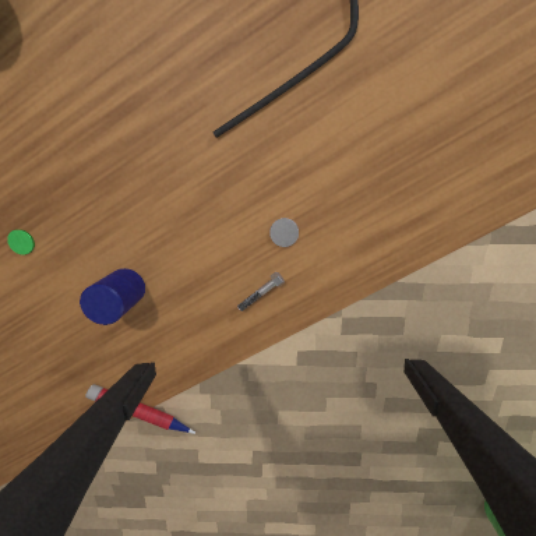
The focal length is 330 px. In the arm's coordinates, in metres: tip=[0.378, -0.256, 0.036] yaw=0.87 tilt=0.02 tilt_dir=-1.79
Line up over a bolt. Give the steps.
Bolt: at (261, 291)
Where the gripper would land: (280, 284)
Offset right in the picture ≈ -0.014 m
Offset up in the picture ≈ -0.002 m
Picture right, in the arm's axes = (cos(yaw), sin(yaw)) = (cos(0.87), sin(0.87)) = (0.645, 0.764)
Picture up, in the arm's axes = (-sin(yaw), cos(yaw)) = (-0.764, 0.645)
Move = offset right × picture right + offset up × picture up = -0.014 × (0.645, 0.764) + (-0.002) × (-0.764, 0.645) = (-0.008, -0.012) m
Goal = tip + move = (0.378, -0.256) + (-0.008, -0.012) = (0.370, -0.268) m
Distance to move = √((-0.008)² + (-0.012)²) = 0.014 m
Lined up before moving (within 0.02 m)? 0.014 < 0.02, so yes
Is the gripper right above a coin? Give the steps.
Coin: at (284, 232)
Where the gripper would land: (280, 284)
Offset right in the picture ≈ 0.003 m
Offset up in the picture ≈ 0.039 m
Picture right, in the arm's axes = (cos(yaw), sin(yaw)) = (cos(0.87), sin(0.87)) = (0.645, 0.764)
Picture up, in the arm's axes = (-sin(yaw), cos(yaw)) = (-0.764, 0.645)
Move = offset right × picture right + offset up × picture up = 0.003 × (0.645, 0.764) + 0.039 × (-0.764, 0.645) = (-0.028, 0.027) m
Goal = tip + move = (0.378, -0.256) + (-0.028, 0.027) = (0.350, -0.229) m
Distance to move = √((-0.028)² + 0.027²) = 0.039 m
Lined up (within 0.02 m)? 0.039 ≥ 0.02, so no
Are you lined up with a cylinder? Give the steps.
Cylinder: at (112, 296)
Where the gripper would land: (280, 284)
Offset right in the picture ≈ -0.105 m
Offset up in the picture ≈ 0.007 m (as if seen from straight overhead; perspective puts the point's pixel below the landing spot)
Picture right, in the arm's axes = (cos(yaw), sin(yaw)) = (cos(0.87), sin(0.87)) = (0.645, 0.764)
Picture up, in the arm's axes = (-sin(yaw), cos(yaw)) = (-0.764, 0.645)
Move = offset right × picture right + offset up × picture up = -0.105 × (0.645, 0.764) + 0.007 × (-0.764, 0.645) = (-0.073, -0.076) m
Goal = tip + move = (0.378, -0.256) + (-0.073, -0.076) = (0.305, -0.332) m
Distance to move = √((-0.073)² + (-0.076)²) = 0.105 m
Lined up (within 0.02 m)? 0.105 ≥ 0.02, so no
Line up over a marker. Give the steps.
Marker: at (145, 412)
Where the gripper would land: (280, 284)
Offset right in the picture ≈ -0.110 m
Offset up in the picture ≈ -0.105 m
Picture right, in the arm's axes = (cos(yaw), sin(yaw)) = (cos(0.87), sin(0.87)) = (0.645, 0.764)
Picture up, in the arm's axes = (-sin(yaw), cos(yaw)) = (-0.764, 0.645)
Move = offset right × picture right + offset up × picture up = -0.110 × (0.645, 0.764) + (-0.105) × (-0.764, 0.645) = (0.009, -0.152) m
Goal = tip + move = (0.378, -0.256) + (0.009, -0.152) = (0.387, -0.408) m
Distance to move = √(0.009² + (-0.152)²) = 0.152 m
Lined up before moving (within 0.02 m)? 0.152 ≥ 0.02, so no
